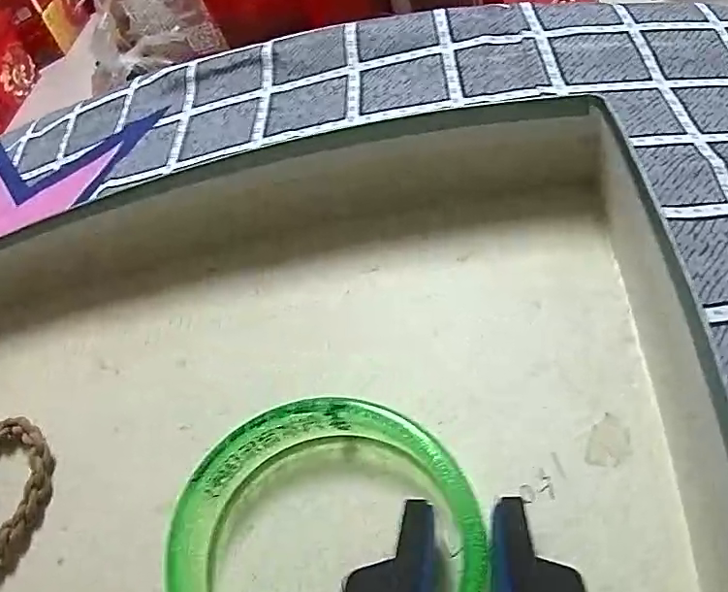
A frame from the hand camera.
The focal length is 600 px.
Q1. What distance separates point (x=583, y=225) from the camera?
(a) 24 cm (b) 17 cm (c) 12 cm
A1. (b) 17 cm

Q2. Point (x=705, y=227) from point (x=303, y=284), distance?
(a) 13 cm (b) 8 cm (c) 19 cm
A2. (a) 13 cm

Q3. What's the camera's distance to point (x=303, y=284)?
(a) 28 cm (b) 18 cm
A3. (b) 18 cm

Q4. Which is at less depth: point (x=705, y=227) or point (x=711, y=106)?
(a) point (x=711, y=106) (b) point (x=705, y=227)
A4. (b) point (x=705, y=227)

